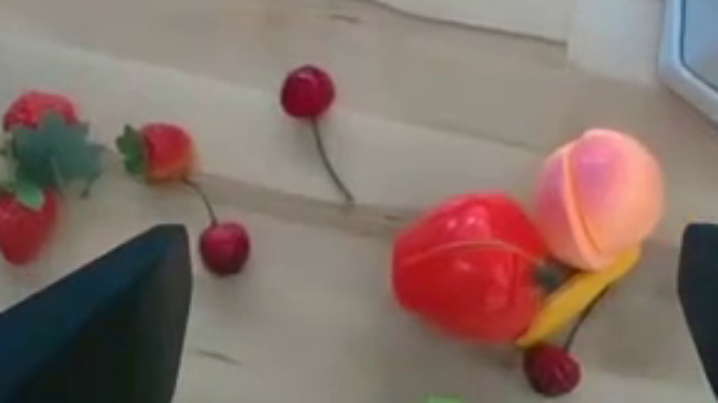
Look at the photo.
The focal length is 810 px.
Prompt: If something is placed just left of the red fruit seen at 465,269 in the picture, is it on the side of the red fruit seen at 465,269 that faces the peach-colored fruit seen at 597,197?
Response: No.

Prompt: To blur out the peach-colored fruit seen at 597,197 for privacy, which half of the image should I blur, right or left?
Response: Right.

